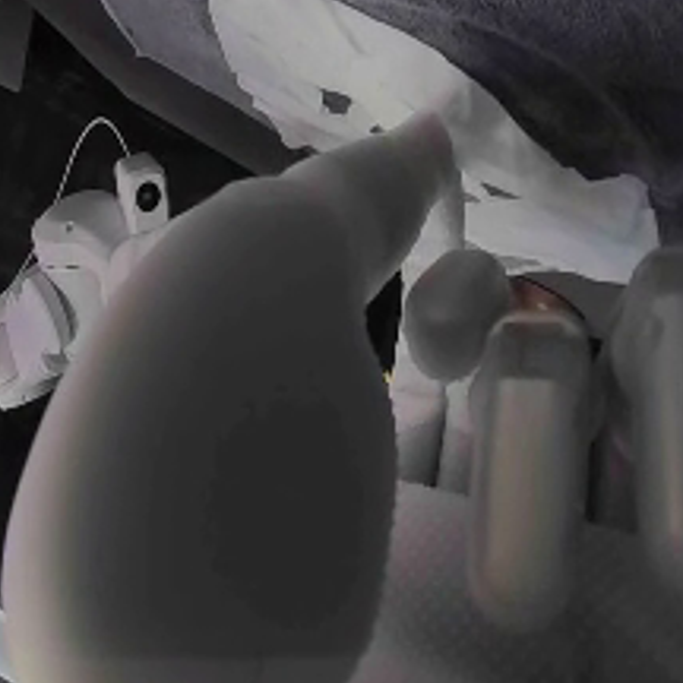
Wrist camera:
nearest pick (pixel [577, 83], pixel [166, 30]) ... pixel [577, 83]
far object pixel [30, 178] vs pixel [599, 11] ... pixel [30, 178]
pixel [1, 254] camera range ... 118.2 centimeters
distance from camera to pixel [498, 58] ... 9.2 centimeters
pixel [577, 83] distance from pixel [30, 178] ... 156.7 centimeters
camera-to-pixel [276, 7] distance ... 12.1 centimeters
